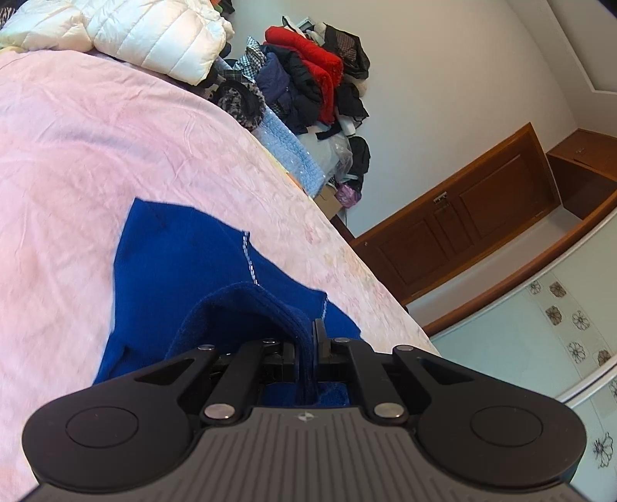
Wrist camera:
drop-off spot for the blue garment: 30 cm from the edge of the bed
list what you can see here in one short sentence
there's a black gripper, a dark blue garment, a pink bedspread, a white puffy item, a pile of clothes, a brown wooden door and glossy panels with flower designs.
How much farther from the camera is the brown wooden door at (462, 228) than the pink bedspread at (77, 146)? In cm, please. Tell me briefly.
The brown wooden door at (462, 228) is farther by 206.1 centimeters.
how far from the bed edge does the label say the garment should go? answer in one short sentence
the label says it should go 30 cm from the edge of the bed.
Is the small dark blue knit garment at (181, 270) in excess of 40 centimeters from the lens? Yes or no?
No.
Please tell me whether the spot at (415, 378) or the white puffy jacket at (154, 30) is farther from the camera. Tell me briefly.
Farther: the white puffy jacket at (154, 30)
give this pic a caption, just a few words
robot gripper handling clothing in a bedroom
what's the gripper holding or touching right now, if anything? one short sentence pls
it's pinching a fold of dark blue fabric between its black jaws.
